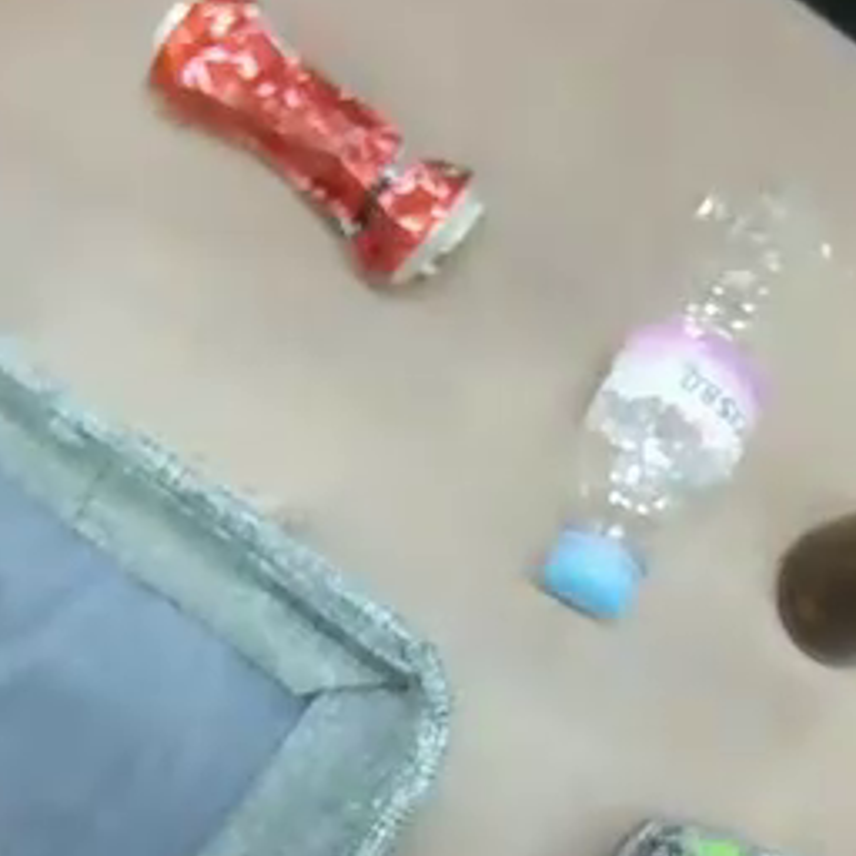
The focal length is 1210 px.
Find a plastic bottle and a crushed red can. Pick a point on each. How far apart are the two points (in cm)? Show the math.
Plastic bottle: pixel (673, 412), depth ≈ 38.0 cm
Crushed red can: pixel (225, 71), depth ≈ 40.0 cm
Difference across the image ≈ 19.2 cm
Depth difference = 40.0 − 38.0 = 2.0 cm
Distance = √(difference across the image² + depth difference²) = √(19.2² + 2.0²) = 19.3 cm
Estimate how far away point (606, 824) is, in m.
0.412
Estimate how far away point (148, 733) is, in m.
0.404
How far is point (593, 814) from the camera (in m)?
0.412
